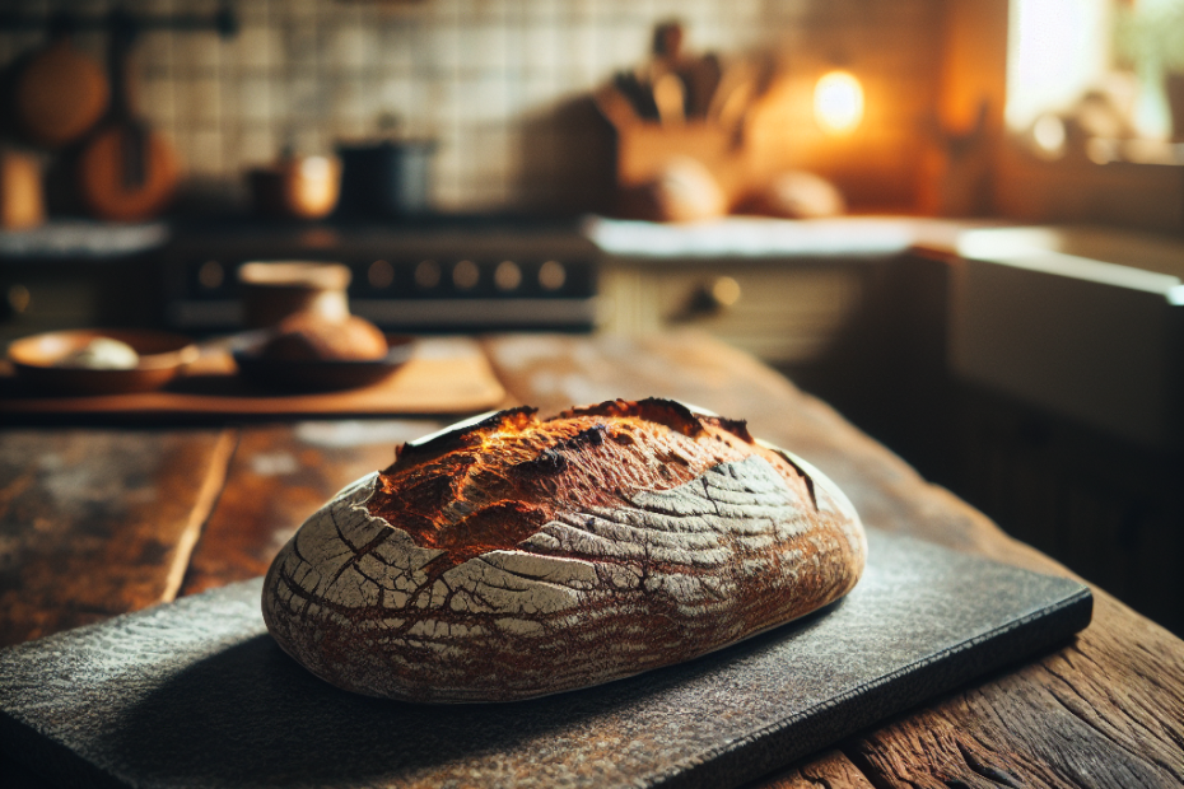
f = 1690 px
Operator: Of the kitchen utensil @ (126,154) and the round wooden bowl @ (99,379), which has the smaller depth? Answer in a sentence.
Robot: The round wooden bowl is in front.
Operator: Of the point at (711,6) and the stovetop @ (401,272), which has the smaller depth? Answer in a sentence.
Robot: The stovetop @ (401,272) is in front.
Operator: Of the point at (576,594) and the point at (753,46), which has the smaller depth? Answer in a sentence.
Robot: The point at (576,594) is in front.
Operator: Of the point at (363,518) and the metal cooking pot @ (386,178), which has the smaller depth? Answer in a sentence.
Robot: The point at (363,518) is in front.
Operator: I want to know how far the round wooden bowl @ (99,379) is from the stovetop @ (401,272). Tell me briefly.
Robot: Around 1.24 m, point to point.
